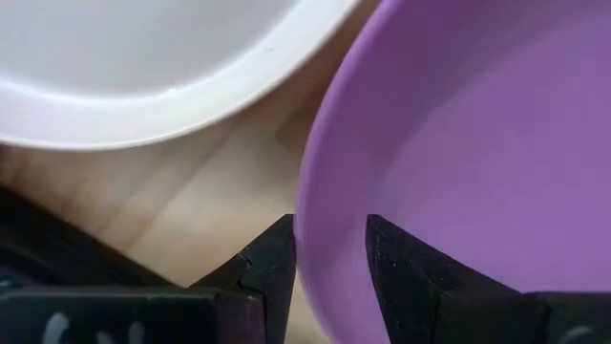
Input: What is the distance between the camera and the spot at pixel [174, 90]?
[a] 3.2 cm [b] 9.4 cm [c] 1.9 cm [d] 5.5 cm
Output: b
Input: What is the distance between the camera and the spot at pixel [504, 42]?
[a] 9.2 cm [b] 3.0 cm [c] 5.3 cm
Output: a
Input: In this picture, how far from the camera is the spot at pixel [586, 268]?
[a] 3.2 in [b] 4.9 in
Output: b
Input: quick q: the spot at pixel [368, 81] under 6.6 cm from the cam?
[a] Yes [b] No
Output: b
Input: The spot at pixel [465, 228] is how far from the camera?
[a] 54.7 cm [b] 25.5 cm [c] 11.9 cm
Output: c
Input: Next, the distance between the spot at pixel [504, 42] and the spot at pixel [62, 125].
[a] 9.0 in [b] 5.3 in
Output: b
